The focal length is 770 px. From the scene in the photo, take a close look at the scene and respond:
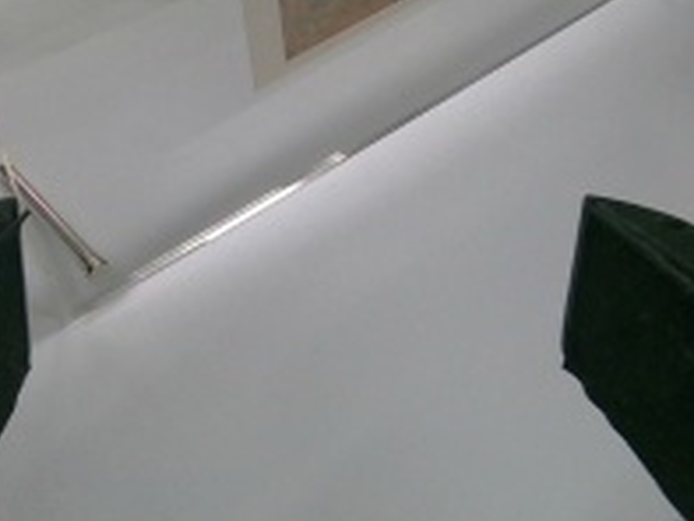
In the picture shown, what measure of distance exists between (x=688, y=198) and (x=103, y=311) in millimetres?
206

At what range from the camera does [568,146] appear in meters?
0.301

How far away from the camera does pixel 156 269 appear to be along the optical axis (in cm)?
24.4

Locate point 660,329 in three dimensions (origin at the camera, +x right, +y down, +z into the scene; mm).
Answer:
(32, 7, 88)

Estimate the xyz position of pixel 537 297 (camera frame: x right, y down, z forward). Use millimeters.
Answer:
(58, 11, 256)

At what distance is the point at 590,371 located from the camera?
0.100 meters

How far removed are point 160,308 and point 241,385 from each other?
0.037 m

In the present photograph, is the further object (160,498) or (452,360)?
(452,360)

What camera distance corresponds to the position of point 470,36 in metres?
0.338

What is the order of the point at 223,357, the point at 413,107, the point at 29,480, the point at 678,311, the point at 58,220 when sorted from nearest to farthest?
the point at 678,311
the point at 29,480
the point at 223,357
the point at 58,220
the point at 413,107

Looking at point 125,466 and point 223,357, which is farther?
point 223,357

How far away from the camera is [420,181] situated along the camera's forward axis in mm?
282

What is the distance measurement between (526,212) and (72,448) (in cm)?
16.9

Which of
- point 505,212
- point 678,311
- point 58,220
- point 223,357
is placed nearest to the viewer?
point 678,311

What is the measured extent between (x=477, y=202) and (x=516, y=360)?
0.205 ft

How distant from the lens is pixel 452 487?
214mm

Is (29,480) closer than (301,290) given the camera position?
Yes

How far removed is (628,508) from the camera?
0.218m

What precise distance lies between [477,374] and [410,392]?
0.021 metres

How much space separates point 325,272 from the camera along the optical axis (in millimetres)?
252

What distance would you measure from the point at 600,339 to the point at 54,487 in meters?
0.155

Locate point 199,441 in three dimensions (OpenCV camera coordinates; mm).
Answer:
(-41, 50, 212)

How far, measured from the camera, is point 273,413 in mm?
219
